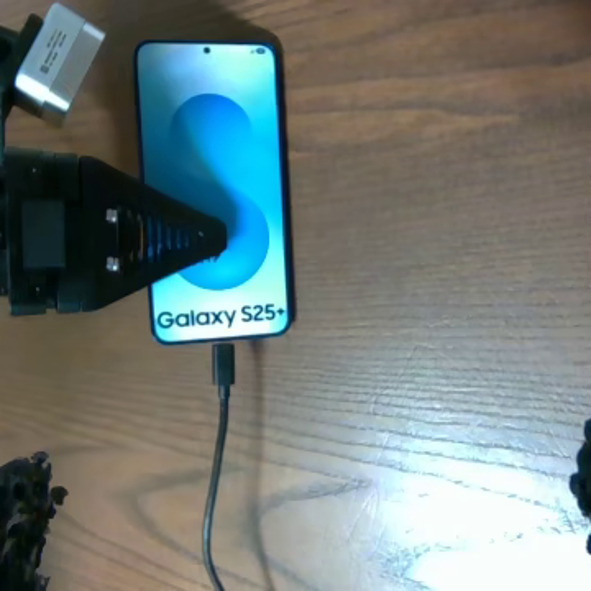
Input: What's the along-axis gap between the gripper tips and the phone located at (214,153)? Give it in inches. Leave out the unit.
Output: 8.5
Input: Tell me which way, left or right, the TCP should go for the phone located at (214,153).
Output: left
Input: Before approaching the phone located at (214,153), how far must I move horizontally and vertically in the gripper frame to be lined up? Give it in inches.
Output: left by 1.7, then up by 0.8
